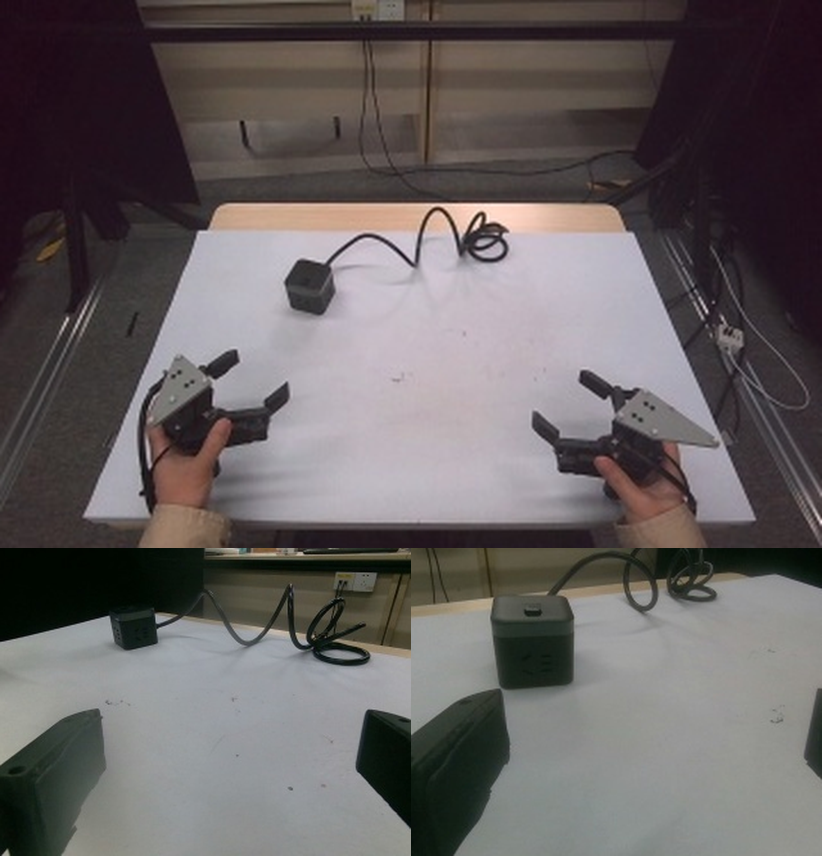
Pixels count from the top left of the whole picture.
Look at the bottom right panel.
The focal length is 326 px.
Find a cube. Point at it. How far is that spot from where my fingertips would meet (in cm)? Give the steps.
Where the fingertips would meet: pixel (651, 702), depth ≈ 11.4 cm
Cube: pixel (532, 641), depth ≈ 23.8 cm
Forward = object depth - fingertip depth = 23.8 - 11.4 = 12.4 cm
Right of the fingertips ≈ -7.6 cm
Down from the fingertips ≈ -3.7 cm
Distance = √(forward² + right² + down²) = √(12.4² + (-7.6)² + (-3.7)²) = 15.0 cm
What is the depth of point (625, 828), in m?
0.16
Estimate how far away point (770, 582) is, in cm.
59.9
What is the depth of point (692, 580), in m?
0.43
